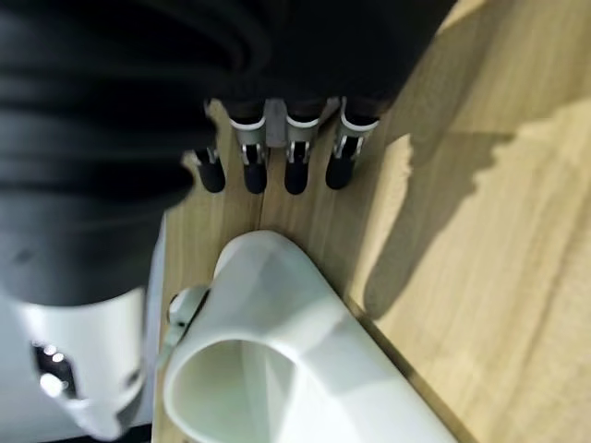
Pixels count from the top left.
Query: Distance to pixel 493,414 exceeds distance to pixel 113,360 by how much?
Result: My estimate is 2.4 cm.
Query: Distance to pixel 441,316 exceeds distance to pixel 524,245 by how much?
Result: My estimate is 2.3 cm.
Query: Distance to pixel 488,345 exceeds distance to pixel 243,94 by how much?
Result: My estimate is 2.7 cm.
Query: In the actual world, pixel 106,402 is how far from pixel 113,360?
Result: That's roughly 1.6 cm.
